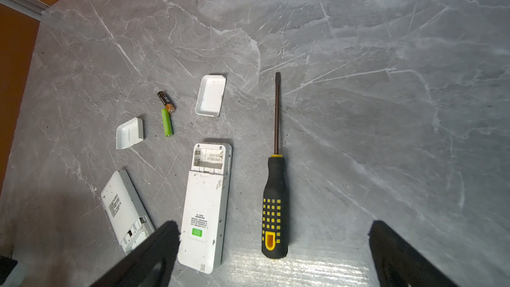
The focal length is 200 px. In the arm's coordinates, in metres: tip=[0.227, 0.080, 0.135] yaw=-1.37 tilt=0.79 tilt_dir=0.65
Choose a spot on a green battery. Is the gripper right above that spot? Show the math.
Green battery: at (164, 110)
Where the gripper would land: (318, 196)
Error right in the image ≈ -0.230 m
Error up in the image ≈ 0.109 m
Image right, in the arm's axes = (cos(yaw), sin(yaw)) = (cos(-1.37), sin(-1.37)) = (0.199, -0.980)
Image up, in the arm's axes = (-sin(yaw), cos(yaw)) = (0.980, 0.199)
Move = error right * image right + error up * image up = -0.230 * (0.199, -0.980) + 0.109 * (0.980, 0.199) = (0.061, 0.247) m
Target = tip + move = (0.227, 0.080) + (0.061, 0.247) = (0.288, 0.327) m
Distance to move = sqrt(0.061^2 + 0.247^2) = 0.254 m
Lined up (within 0.02 m)? 0.254 >= 0.02, so no
